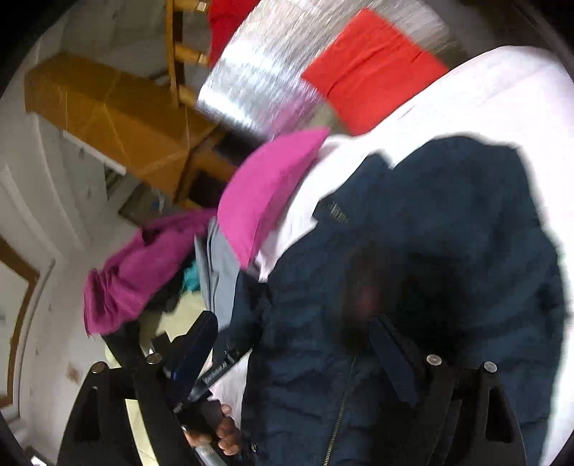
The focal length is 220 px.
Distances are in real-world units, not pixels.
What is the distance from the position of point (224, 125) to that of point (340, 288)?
0.95 m

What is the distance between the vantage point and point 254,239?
55.1 centimetres

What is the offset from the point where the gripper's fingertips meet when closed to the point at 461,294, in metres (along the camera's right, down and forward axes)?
(0.147, 0.001, 0.018)

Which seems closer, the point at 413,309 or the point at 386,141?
the point at 413,309

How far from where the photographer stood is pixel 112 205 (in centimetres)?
319.1

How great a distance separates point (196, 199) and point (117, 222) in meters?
3.46

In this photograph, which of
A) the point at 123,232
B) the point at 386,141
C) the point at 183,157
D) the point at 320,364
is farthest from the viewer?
the point at 123,232

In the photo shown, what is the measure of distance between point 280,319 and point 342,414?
0.732 feet

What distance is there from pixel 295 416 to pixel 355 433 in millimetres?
106

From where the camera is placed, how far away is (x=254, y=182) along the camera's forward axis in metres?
0.54

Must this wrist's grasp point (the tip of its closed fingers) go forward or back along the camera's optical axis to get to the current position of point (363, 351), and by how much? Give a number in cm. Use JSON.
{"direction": "forward", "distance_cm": 8.9}

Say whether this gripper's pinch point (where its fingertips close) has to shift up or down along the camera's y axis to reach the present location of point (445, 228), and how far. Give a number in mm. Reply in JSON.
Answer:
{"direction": "up", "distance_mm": 60}

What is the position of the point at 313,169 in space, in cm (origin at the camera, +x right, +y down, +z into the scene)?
(5.8, -21.2, 54.3)

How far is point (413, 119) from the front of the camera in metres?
0.36

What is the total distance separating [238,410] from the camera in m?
0.39

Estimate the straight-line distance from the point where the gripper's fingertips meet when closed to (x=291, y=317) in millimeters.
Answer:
254

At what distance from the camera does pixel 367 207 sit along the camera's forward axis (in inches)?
12.60

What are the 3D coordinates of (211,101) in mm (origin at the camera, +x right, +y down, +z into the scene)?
(-358, -674, 777)

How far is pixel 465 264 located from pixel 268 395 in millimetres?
329

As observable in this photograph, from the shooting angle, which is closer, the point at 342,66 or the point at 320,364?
the point at 320,364

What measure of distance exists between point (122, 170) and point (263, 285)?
44.89 inches

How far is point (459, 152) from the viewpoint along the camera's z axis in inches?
7.28

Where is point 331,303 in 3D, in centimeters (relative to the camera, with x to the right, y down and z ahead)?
(5.8, 7.4, 30.6)

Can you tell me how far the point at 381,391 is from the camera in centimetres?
17.1

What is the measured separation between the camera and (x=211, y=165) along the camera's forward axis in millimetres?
851

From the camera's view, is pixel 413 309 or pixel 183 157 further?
pixel 183 157

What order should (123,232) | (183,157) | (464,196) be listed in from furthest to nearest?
(123,232)
(183,157)
(464,196)
